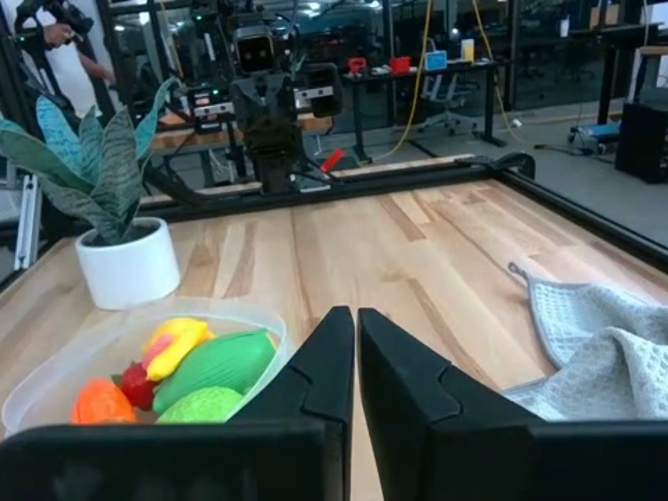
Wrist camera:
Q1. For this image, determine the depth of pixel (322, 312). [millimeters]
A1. 441 mm.

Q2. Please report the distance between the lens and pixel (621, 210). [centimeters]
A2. 270 cm.

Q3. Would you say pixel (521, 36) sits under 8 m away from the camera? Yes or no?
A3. Yes.

